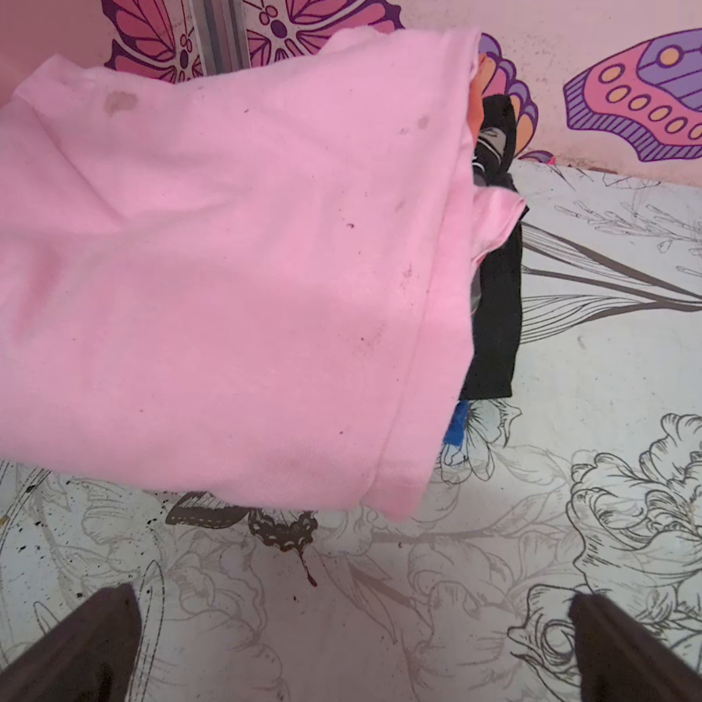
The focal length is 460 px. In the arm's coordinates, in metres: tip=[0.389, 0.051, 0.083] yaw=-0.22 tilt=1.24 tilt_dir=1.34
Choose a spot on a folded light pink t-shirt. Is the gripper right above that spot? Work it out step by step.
Folded light pink t-shirt: at (146, 275)
Spot straight below the gripper: (352, 692)
Gap right in the picture ≈ -0.073 m
Gap up in the picture ≈ 0.103 m
Picture right, in the arm's axes = (cos(yaw), sin(yaw)) = (cos(-0.22), sin(-0.22)) = (0.976, -0.218)
Picture up, in the arm's axes = (-sin(yaw), cos(yaw)) = (0.218, 0.976)
Move = gap right × picture right + gap up × picture up = -0.073 × (0.976, -0.218) + 0.103 × (0.218, 0.976) = (-0.049, 0.116) m
Target = tip + move = (0.389, 0.051) + (-0.049, 0.116) = (0.340, 0.167) m
Distance to move = √((-0.049)² + 0.116²) = 0.126 m
Lined up (within 0.02 m)? 0.126 ≥ 0.02, so no
